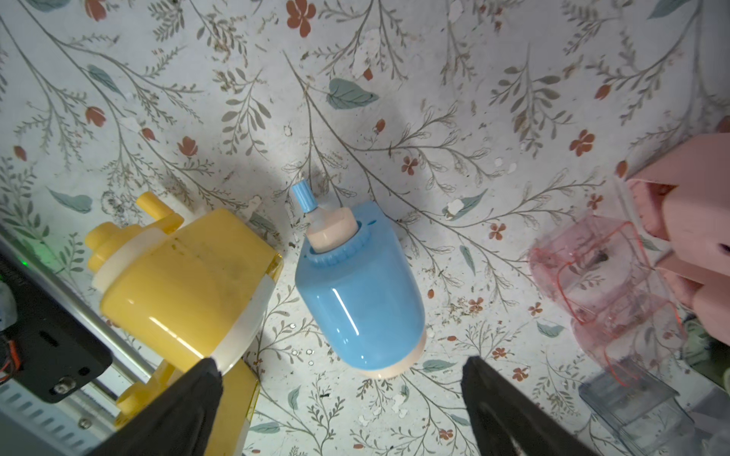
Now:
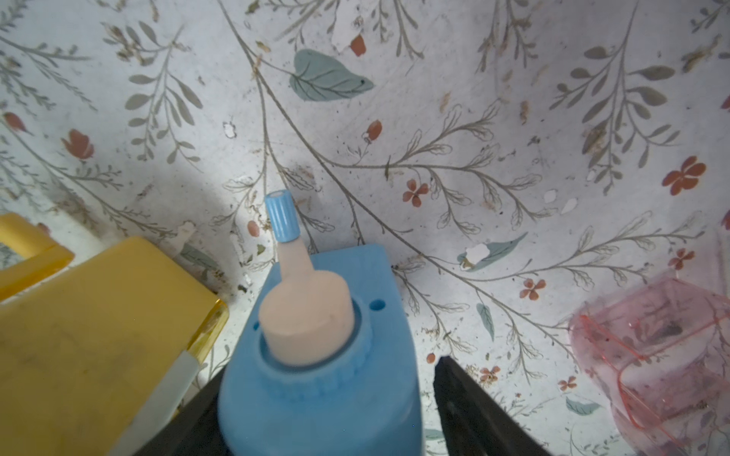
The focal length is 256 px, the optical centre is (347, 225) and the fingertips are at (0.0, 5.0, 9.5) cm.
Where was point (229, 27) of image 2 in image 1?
[290, 68]
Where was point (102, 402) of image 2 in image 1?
[235, 285]
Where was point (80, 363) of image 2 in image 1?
[219, 264]
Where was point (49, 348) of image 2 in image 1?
[204, 254]
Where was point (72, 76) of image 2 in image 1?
[190, 102]
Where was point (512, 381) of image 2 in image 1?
[493, 310]
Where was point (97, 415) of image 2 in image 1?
[234, 291]
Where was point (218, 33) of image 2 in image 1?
[283, 72]
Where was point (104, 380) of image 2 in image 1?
[232, 276]
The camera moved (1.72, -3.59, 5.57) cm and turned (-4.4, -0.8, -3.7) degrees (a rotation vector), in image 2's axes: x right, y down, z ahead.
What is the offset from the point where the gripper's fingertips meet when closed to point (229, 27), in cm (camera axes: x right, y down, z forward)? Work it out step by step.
Match in image 1: (290, 68)
Lens distortion: small
With the camera's turn undone = (290, 68) rotated by (4.4, 0.8, 3.7) degrees = (302, 37)
Parallax in x = 302 - 229 = 73 px
Pixels from centre = 302 - 347 = -45 px
Depth = (focal length × move right - pixels from centre × move ahead) / parallax = (256 × 1.72 - (-45) × 5.57) / 73 = (440.32 - (-250.65)) / 73 = 690.97 / 73 = 9.5 cm
Right of the camera ≈ -4.4 cm
Down from the camera ≈ -6.9 cm
Offset = (right, down, depth) - fingertips = (-4.4, -6.9, 9.5) - (0.0, 5.0, 9.5) = (-4.4, -11.9, 0.0) cm
If I closed now, would that point be between the fingertips? no
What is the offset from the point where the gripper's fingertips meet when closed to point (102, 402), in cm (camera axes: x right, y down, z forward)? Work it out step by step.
Match in image 1: (235, 285)
Lens distortion: small
With the camera's turn undone = (235, 285) rotated by (4.4, 0.8, 3.7) degrees = (238, 257)
Parallax in y = 257 - 402 = -145 px
Pixels from centre = 257 - 225 = 32 px
Depth = (focal length × move down - pixels from centre × move ahead) / parallax = (256 × (-3.59) - 32 × 5.57) / (-145) = (-919.04 - 178.24) / (-145) = -1097.28 / (-145) = 7.6 cm
Right of the camera ≈ -7.3 cm
Down from the camera ≈ 5.0 cm
Offset = (right, down, depth) - fingertips = (-7.3, 5.0, 7.6) - (0.0, 5.0, 9.5) = (-7.3, 0.0, -1.9) cm
If I closed now, would that point be between the fingertips? no
